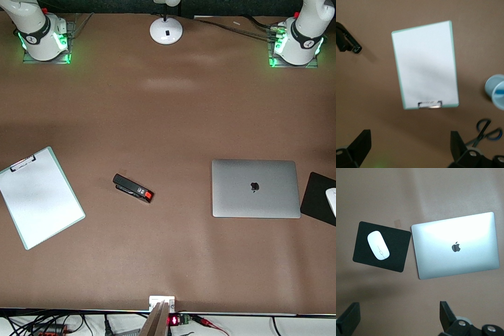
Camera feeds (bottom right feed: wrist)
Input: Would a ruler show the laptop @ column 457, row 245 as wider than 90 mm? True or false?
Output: True
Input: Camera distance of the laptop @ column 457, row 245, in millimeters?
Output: About 502 mm from the camera.
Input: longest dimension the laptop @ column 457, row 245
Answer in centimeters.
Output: 30.4 cm, roughly.
